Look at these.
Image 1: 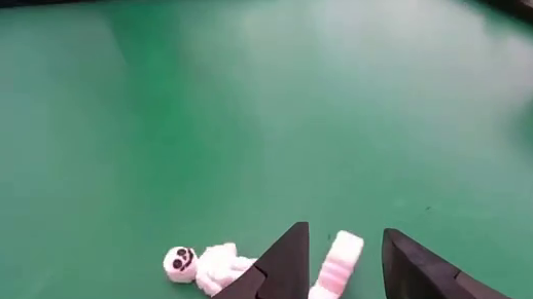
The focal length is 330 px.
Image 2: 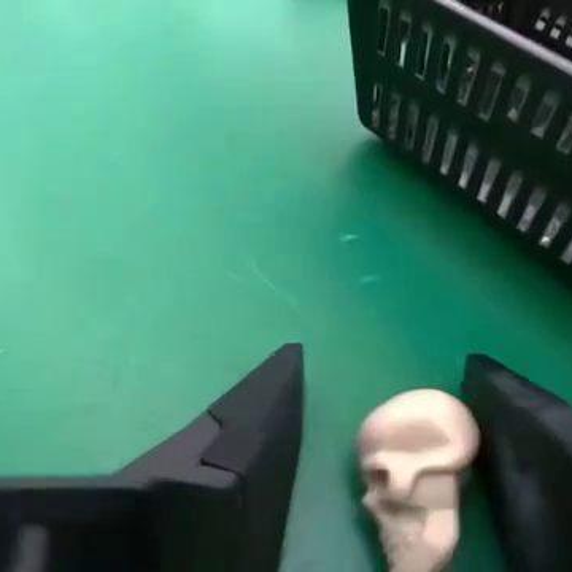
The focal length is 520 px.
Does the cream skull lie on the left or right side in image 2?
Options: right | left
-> right
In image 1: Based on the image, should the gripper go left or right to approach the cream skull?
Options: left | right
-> left
